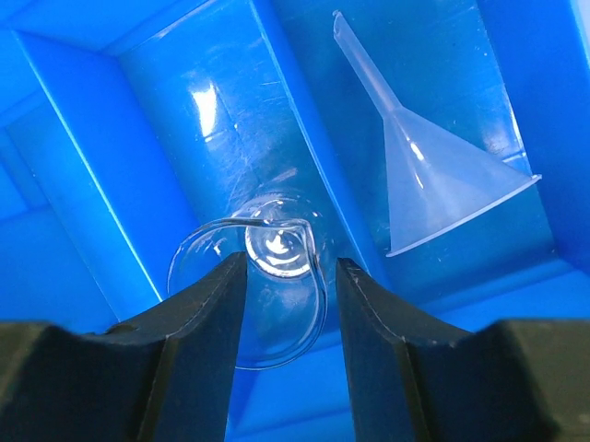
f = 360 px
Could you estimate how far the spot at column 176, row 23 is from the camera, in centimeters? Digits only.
17.0
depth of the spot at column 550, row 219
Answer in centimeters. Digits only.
16.0
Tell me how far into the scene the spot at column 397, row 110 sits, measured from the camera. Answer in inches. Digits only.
6.5
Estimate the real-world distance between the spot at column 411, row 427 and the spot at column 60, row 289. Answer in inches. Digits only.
8.1
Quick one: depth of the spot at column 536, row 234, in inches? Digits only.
6.6
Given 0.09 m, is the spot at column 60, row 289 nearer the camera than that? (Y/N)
N
